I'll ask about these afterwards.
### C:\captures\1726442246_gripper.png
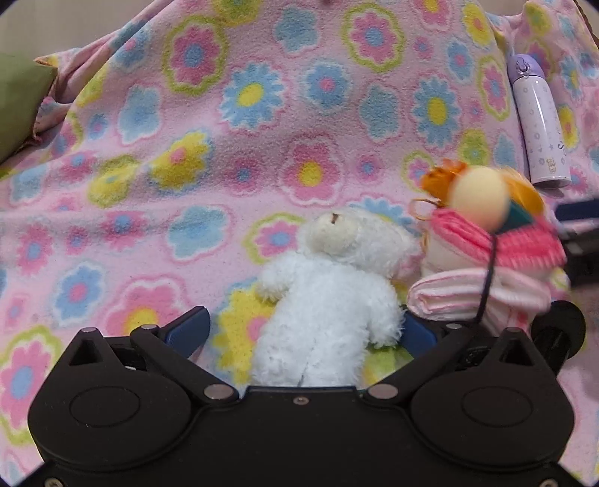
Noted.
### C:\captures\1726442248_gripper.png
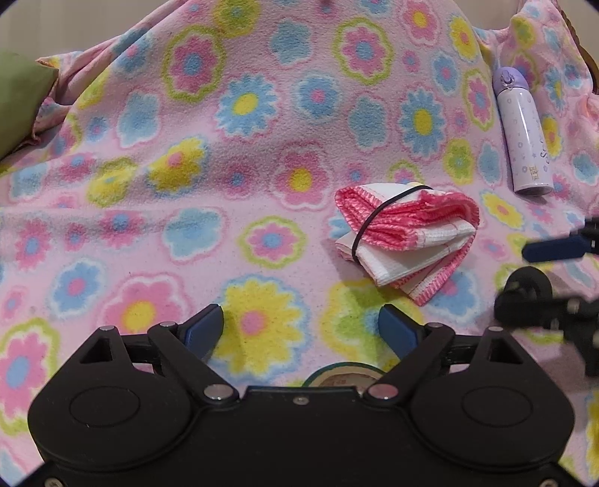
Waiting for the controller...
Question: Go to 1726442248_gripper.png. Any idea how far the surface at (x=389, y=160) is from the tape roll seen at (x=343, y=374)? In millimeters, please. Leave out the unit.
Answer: 227

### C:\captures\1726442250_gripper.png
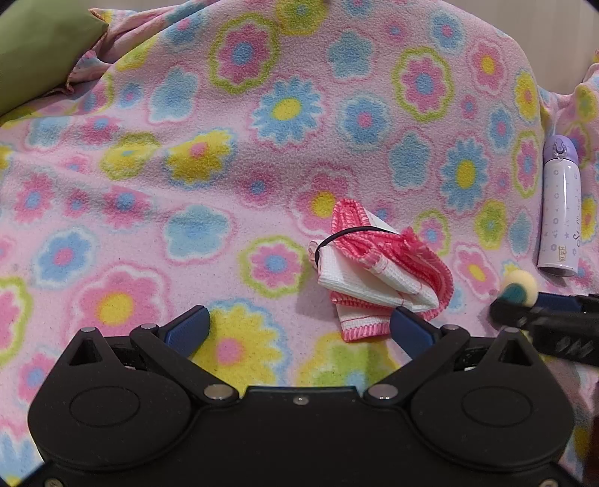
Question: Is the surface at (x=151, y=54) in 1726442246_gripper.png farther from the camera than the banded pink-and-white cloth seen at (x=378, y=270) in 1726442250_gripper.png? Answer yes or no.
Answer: yes

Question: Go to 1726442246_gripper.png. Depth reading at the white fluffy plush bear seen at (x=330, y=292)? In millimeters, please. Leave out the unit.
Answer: 120

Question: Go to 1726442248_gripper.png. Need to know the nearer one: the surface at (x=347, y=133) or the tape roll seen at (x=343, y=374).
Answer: tape roll seen at (x=343, y=374)

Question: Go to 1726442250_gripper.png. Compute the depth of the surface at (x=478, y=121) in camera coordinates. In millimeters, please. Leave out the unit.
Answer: 229

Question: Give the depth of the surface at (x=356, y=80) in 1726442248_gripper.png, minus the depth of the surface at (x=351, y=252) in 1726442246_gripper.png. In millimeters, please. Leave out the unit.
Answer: 113

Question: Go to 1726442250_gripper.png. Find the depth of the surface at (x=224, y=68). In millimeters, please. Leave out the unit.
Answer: 215

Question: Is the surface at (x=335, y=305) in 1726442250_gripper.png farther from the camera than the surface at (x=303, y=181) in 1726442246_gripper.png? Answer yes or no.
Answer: no

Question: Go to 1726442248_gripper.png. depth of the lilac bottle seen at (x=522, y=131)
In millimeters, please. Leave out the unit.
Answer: 260

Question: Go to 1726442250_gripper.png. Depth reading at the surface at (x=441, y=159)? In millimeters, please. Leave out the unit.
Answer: 239

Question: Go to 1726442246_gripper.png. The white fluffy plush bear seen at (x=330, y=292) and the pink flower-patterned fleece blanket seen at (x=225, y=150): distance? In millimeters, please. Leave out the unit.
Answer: 157

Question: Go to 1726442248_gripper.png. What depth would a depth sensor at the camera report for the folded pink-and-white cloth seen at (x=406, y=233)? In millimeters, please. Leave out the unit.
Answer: 128

